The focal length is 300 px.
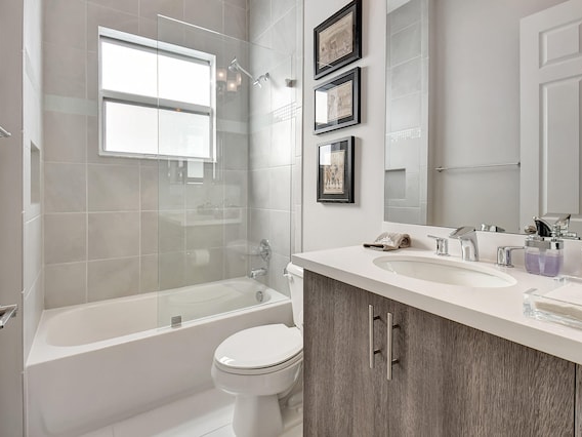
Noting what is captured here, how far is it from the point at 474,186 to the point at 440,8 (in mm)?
715

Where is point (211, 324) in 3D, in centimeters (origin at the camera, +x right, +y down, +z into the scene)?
(-47, 63, 176)

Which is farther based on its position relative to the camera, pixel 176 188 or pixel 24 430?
pixel 176 188

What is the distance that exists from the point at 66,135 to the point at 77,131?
7 cm

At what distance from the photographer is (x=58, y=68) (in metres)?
1.96

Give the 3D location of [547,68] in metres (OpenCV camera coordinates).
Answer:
(0.75, -0.44, 0.92)

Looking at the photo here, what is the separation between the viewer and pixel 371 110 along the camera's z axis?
147 cm

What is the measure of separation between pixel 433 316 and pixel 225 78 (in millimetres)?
1994

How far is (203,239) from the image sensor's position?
2.07 meters

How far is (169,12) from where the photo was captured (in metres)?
2.29

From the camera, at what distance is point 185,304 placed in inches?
73.3

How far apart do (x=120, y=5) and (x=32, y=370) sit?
239cm

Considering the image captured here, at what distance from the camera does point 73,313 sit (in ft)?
6.36

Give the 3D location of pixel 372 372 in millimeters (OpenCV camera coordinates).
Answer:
(215, 411, 813)

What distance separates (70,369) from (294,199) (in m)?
1.51

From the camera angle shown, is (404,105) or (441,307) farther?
(404,105)

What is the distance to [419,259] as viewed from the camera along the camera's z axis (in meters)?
1.11

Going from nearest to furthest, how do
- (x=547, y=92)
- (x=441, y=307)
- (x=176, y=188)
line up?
(x=441, y=307), (x=547, y=92), (x=176, y=188)

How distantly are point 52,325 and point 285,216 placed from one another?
5.30ft

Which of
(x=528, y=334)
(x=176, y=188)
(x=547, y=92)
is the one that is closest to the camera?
(x=528, y=334)

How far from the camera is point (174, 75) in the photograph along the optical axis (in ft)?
6.54

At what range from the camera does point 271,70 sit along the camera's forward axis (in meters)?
2.16

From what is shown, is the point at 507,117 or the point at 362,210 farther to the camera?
the point at 362,210
